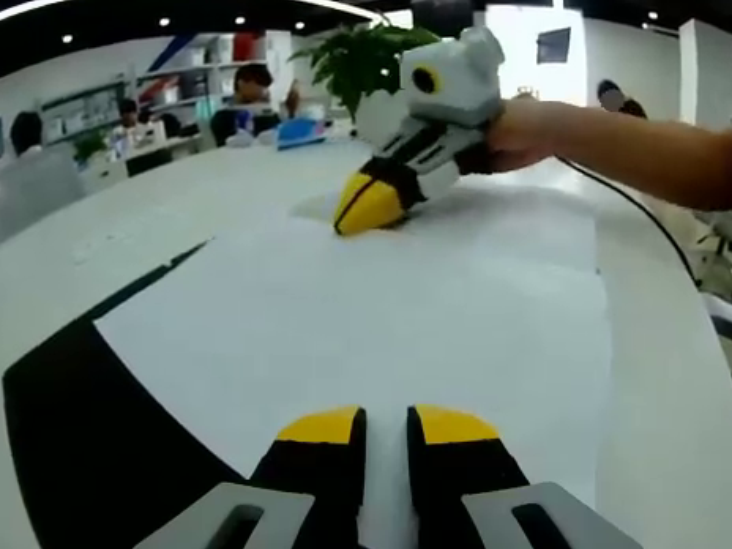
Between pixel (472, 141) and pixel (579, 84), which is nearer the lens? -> Looks like pixel (472, 141).
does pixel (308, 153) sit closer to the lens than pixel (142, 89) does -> Yes.
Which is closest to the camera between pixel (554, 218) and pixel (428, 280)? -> Pixel (428, 280) sits closer.
